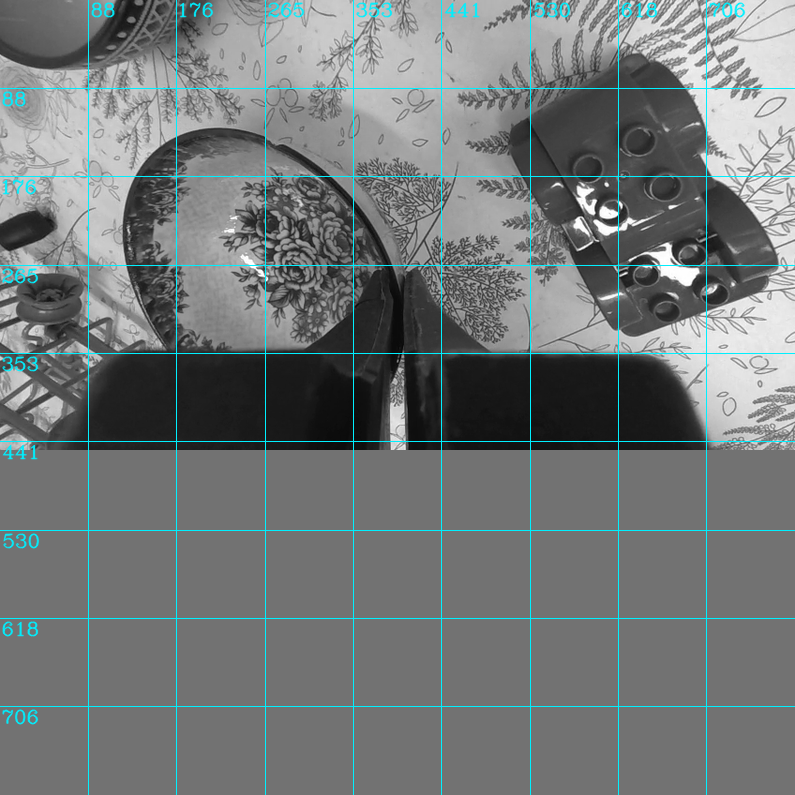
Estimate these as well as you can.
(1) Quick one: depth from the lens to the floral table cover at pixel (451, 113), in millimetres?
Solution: 174
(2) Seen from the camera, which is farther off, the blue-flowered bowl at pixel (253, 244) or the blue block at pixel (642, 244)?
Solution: blue-flowered bowl
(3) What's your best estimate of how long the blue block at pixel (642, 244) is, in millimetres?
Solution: 94
